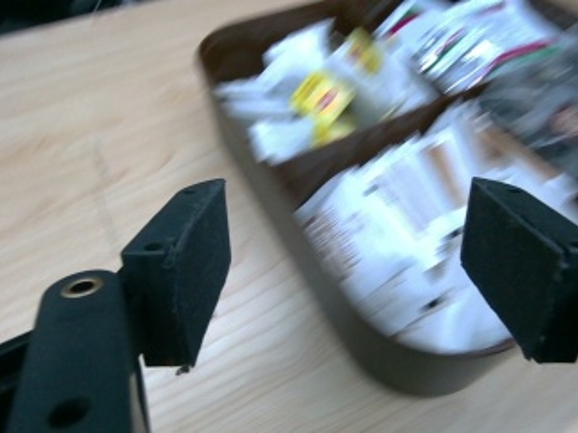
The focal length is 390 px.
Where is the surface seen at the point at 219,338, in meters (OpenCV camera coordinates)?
(-0.035, 0.061, 0.201)

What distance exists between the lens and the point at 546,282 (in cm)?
7.2

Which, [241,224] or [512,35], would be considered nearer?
[241,224]

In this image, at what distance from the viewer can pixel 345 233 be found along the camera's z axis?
7.84 inches

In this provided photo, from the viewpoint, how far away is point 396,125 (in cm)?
21.7

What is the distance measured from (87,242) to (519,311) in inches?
9.26

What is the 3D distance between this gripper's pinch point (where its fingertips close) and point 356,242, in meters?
0.085

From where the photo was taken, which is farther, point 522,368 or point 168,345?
point 522,368

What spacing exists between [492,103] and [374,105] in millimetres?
68

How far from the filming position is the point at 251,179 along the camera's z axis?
0.230 metres

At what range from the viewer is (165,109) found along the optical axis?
318mm

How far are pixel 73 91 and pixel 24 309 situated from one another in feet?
0.659

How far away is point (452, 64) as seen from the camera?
259mm

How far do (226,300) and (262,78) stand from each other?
0.485ft

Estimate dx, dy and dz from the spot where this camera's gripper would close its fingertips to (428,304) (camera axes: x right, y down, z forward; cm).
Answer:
(4.2, 3.6, 5.6)

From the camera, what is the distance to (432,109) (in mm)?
218

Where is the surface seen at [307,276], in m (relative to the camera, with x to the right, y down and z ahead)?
(0.010, 0.031, 0.199)

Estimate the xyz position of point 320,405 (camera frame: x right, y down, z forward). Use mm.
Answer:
(15, 86, 178)

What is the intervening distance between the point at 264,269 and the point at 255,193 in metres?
0.049

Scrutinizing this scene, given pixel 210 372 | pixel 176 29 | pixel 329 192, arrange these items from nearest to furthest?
pixel 210 372, pixel 329 192, pixel 176 29

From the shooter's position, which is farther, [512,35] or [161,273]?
[512,35]

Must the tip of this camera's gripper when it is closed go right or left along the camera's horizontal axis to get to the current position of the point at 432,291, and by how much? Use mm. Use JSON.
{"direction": "right", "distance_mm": 44}

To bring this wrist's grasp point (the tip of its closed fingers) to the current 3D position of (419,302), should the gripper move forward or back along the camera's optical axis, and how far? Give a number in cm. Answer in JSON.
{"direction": "forward", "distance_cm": 5.8}

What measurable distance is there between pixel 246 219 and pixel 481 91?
162mm

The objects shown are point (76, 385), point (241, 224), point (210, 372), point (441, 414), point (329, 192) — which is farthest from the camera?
point (241, 224)

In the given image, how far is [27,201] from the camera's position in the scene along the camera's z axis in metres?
0.268

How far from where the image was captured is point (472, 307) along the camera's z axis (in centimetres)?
15.5
